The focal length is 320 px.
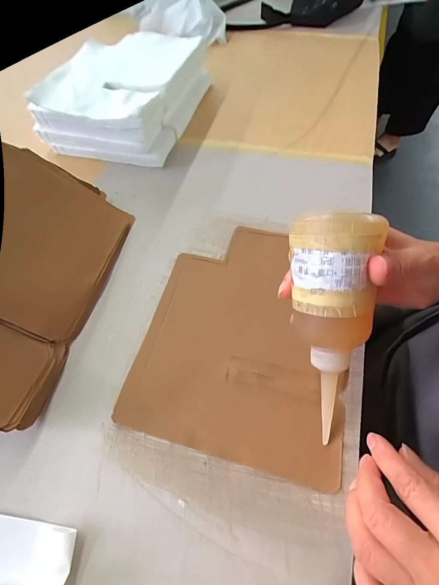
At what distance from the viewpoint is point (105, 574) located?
232 mm

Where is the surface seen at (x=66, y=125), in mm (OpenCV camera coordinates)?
(-206, -224, 434)

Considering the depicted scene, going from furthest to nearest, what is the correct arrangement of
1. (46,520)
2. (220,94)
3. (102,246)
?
(220,94) → (102,246) → (46,520)

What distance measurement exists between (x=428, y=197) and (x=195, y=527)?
70.12 inches

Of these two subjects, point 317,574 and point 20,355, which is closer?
point 317,574

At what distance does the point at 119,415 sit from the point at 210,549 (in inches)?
4.85

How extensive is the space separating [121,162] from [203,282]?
0.780ft

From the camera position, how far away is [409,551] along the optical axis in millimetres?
178

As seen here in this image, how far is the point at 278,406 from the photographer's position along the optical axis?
0.28 metres

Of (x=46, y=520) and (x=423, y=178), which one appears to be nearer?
(x=46, y=520)

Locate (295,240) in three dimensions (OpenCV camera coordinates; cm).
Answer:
(5.4, -3.7, 22.9)

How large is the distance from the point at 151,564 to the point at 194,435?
0.09 m

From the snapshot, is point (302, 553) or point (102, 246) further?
point (102, 246)

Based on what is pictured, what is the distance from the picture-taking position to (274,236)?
0.38 meters

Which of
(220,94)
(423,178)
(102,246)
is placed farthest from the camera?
(423,178)

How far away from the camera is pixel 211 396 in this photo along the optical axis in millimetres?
291

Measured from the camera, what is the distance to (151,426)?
280 mm

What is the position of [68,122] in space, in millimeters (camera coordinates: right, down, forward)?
(-200, -225, 429)

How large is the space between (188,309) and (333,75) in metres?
0.65

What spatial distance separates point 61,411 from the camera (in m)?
0.29

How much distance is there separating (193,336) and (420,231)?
1.65 meters

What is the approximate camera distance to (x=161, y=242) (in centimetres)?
38.7

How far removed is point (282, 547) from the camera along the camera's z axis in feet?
0.77
